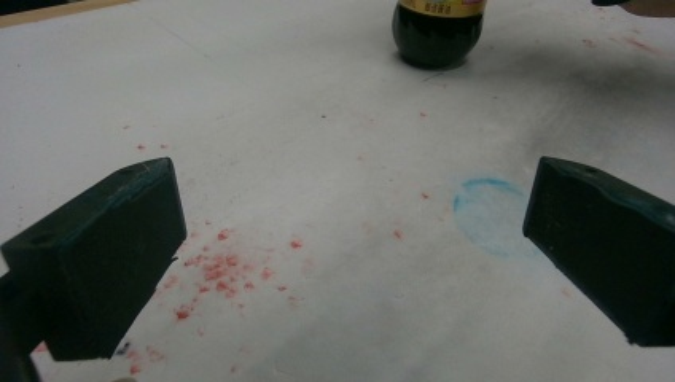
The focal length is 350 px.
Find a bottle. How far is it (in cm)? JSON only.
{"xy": [436, 26], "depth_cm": 23.8}
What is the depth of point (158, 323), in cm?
12.7
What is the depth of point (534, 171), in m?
0.190
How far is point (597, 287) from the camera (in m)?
0.070
